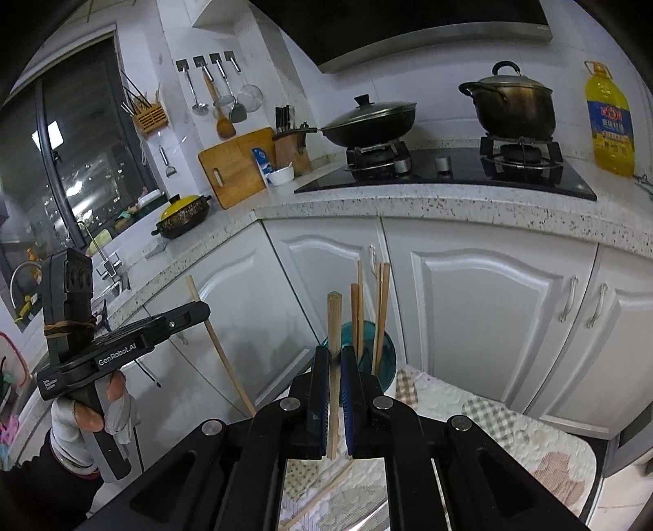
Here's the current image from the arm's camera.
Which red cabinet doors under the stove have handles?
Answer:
The cabinet doors under the stove are white, not red.
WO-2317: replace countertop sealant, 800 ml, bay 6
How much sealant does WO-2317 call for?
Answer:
WO-2317 calls for 800 ml of sealant.
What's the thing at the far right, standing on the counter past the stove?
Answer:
It's a yellow plastic bottle with a handle and a blue label.
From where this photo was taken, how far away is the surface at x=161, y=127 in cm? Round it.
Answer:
82 centimetres
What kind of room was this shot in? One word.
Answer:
Kitchen
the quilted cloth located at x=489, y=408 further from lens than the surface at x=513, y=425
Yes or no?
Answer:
yes
